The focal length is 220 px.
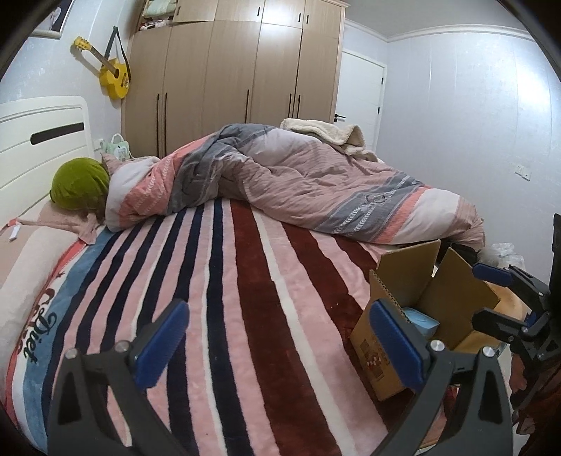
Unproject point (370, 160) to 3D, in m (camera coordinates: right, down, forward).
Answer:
(0.489, -0.412, 1.020)

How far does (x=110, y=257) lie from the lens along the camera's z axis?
446 mm

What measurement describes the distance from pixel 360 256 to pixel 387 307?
1.564 ft

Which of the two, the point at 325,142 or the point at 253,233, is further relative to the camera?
the point at 325,142

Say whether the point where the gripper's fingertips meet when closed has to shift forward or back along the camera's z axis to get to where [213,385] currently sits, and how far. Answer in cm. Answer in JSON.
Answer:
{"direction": "forward", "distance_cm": 11.5}

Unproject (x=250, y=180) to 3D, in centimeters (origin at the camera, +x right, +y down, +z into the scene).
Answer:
(-10.5, -21.0, 77.0)

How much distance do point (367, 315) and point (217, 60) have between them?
85.53 inches

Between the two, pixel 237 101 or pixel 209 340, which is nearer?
pixel 209 340

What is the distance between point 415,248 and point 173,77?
219.6 cm

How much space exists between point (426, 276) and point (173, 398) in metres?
0.45

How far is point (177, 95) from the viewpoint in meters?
1.50

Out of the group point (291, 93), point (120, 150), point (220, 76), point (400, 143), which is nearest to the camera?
point (120, 150)

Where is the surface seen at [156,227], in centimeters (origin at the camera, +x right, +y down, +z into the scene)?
(-39.7, -3.3, 61.3)

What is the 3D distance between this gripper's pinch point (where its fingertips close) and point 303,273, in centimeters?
34.8

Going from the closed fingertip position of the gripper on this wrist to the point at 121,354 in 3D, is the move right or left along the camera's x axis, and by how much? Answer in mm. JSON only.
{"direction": "left", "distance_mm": 60}

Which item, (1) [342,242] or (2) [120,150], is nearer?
(1) [342,242]

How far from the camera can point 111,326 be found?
0.28m

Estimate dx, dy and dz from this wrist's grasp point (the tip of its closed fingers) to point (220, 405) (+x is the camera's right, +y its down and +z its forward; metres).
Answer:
(-0.080, 0.196, 0.089)

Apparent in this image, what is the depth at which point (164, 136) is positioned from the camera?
65.99 inches

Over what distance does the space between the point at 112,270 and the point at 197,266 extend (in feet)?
0.76

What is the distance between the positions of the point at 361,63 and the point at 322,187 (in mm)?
2738

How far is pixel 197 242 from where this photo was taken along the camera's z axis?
56.4 centimetres

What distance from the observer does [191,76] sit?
143.6 cm

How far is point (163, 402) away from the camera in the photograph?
203 mm

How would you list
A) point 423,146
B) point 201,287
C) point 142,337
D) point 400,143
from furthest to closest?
point 400,143 > point 423,146 > point 201,287 > point 142,337

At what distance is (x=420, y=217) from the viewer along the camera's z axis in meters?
0.54

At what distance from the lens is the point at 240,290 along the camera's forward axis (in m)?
0.42
